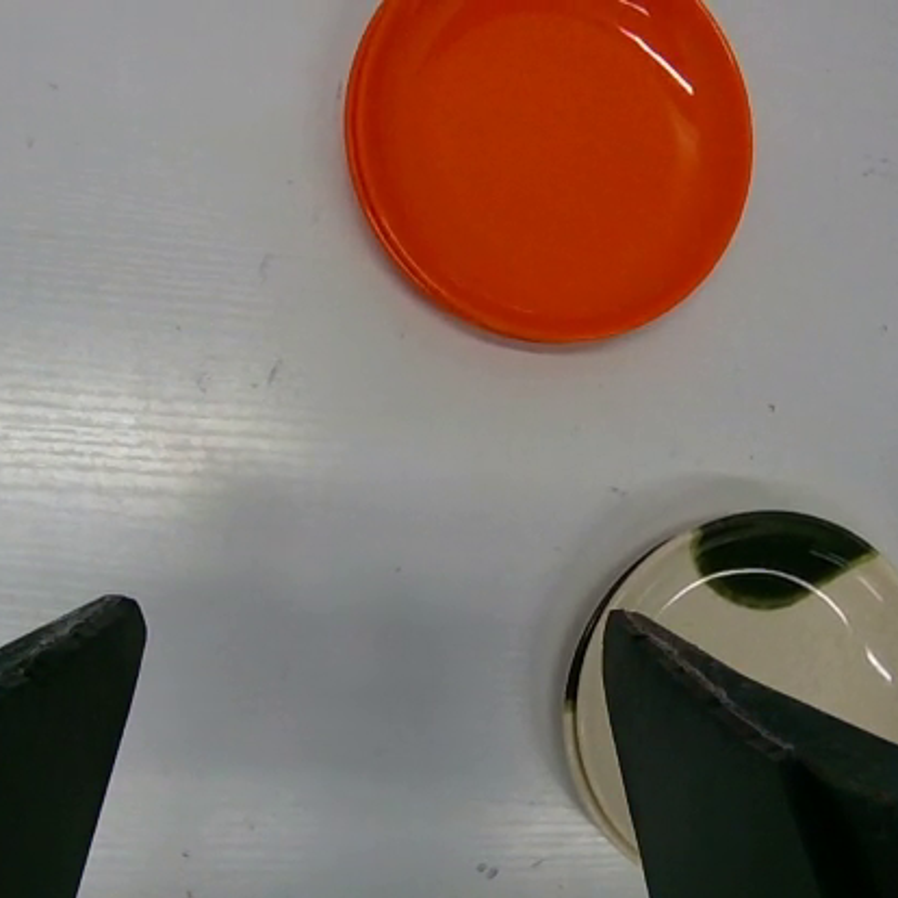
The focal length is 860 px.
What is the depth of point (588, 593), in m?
0.341
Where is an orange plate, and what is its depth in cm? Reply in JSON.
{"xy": [554, 150], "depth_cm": 32.7}
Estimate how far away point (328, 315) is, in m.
0.319
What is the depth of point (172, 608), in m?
0.312
